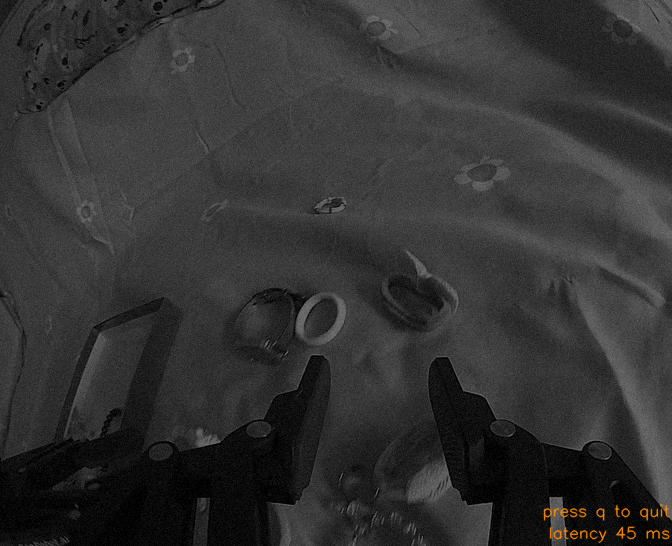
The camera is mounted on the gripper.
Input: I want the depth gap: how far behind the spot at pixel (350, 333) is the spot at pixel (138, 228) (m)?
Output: 0.307
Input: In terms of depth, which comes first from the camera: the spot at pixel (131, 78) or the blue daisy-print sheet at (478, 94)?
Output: blue daisy-print sheet at (478, 94)
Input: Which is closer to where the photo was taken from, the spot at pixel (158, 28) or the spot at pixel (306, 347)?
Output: spot at pixel (306, 347)
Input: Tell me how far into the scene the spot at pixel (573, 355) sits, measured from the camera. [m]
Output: 0.129
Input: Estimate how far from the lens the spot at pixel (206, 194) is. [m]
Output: 0.465
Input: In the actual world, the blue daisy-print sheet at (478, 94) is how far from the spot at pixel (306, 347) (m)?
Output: 0.339
